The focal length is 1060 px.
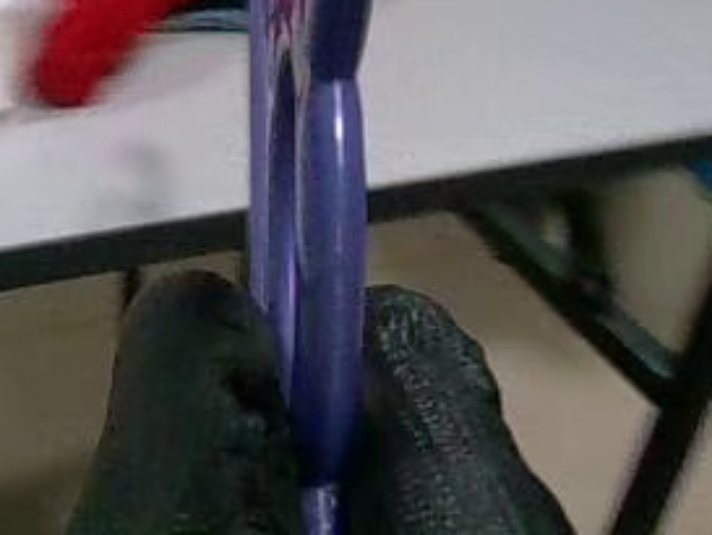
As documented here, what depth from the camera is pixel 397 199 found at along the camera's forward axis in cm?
37.3

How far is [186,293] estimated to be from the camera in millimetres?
80

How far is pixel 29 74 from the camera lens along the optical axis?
37.2 cm

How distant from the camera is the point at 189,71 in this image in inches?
16.37

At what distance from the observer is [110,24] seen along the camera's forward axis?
15.20 inches

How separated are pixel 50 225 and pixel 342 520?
26.5 cm

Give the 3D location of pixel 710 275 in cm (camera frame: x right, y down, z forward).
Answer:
(19.8, 0.4, 63.2)

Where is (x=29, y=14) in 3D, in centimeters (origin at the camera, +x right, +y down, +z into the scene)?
(-11.9, -9.2, 37.1)

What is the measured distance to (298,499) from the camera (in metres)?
0.07

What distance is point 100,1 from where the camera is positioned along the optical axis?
38.4 cm

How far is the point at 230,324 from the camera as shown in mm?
76

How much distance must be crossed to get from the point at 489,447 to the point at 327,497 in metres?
0.01

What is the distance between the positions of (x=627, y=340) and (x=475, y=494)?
662mm

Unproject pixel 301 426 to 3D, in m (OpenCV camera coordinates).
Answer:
(-0.004, 0.011, 0.074)

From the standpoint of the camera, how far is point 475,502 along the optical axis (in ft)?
0.21
